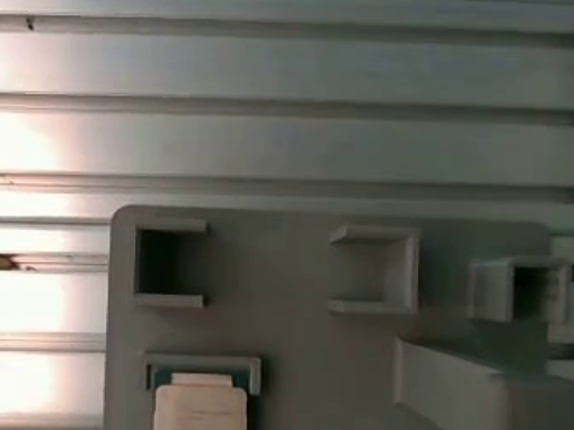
Roughly how far is the spot at [398, 115] from the spot at [76, 355] in the actual scene?
A) 92 millimetres
B) 435 millimetres
C) 200 millimetres
Answer:
C
What distance is the spot at [52, 298] from the camera at?
A) 326 millimetres
B) 219 millimetres
C) 147 millimetres
D) 99 millimetres
Answer:
A
Please tell me the depth of the spot at [40, 189] as seen from the camera.
A) 602 millimetres
B) 182 millimetres
C) 1096 millimetres
D) 331 millimetres
Answer:
D
